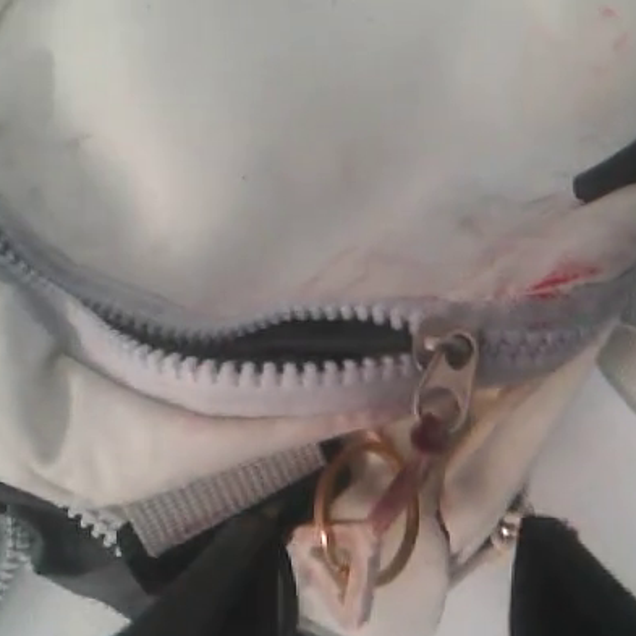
**Question:** how much further forward from the fingertips to the bag @ 21,348
A rough figure will do.
**Answer:** 4 centimetres

**Question:** Where do I need to move, side to side and up and down, to be pointing at the bag @ 21,348?
A. left: 7 centimetres and up: 2 centimetres
B. right: 7 centimetres and up: 2 centimetres
**Answer:** A.

